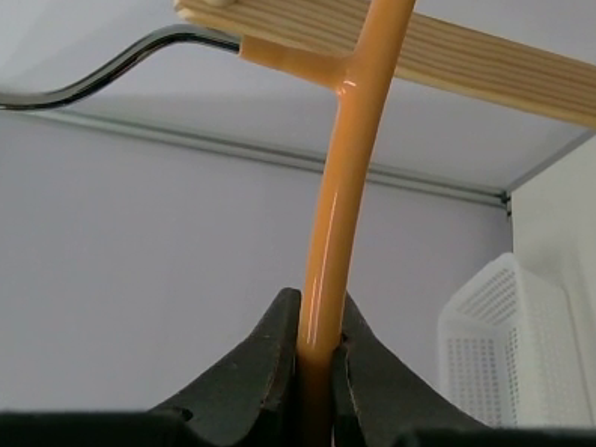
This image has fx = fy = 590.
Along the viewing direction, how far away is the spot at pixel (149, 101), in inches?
approximately 37.2 inches
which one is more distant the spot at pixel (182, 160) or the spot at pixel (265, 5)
the spot at pixel (182, 160)
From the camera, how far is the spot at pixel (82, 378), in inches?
approximately 34.5 inches
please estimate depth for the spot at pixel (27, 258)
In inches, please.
approximately 36.0 inches
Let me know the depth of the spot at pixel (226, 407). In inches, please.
approximately 3.1 inches
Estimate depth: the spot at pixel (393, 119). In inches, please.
approximately 36.2 inches
